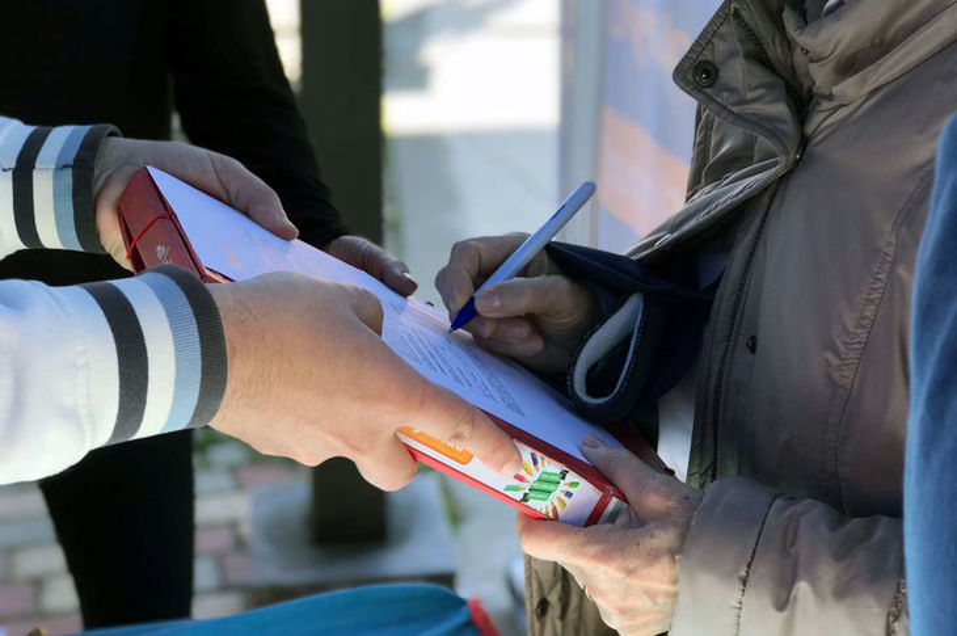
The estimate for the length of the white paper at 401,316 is 29.0 cm.
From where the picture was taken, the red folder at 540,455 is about 75.5 cm away.
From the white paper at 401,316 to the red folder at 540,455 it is 14.8 cm.
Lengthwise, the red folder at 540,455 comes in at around 29.4 cm.
